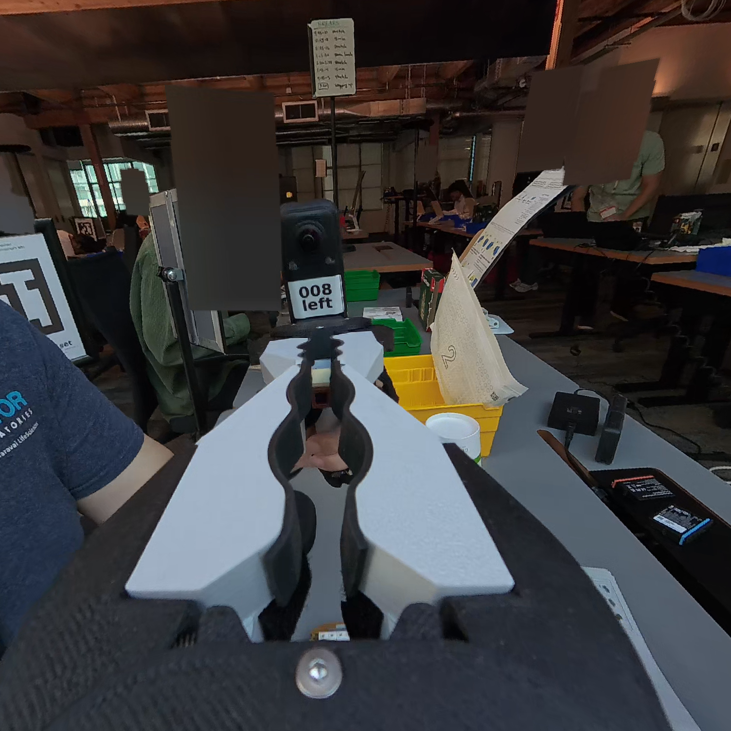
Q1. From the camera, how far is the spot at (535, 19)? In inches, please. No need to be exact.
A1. That's 180 in.

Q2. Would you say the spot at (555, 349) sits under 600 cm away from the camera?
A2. Yes

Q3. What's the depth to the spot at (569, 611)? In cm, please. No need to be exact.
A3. It's about 6 cm away.

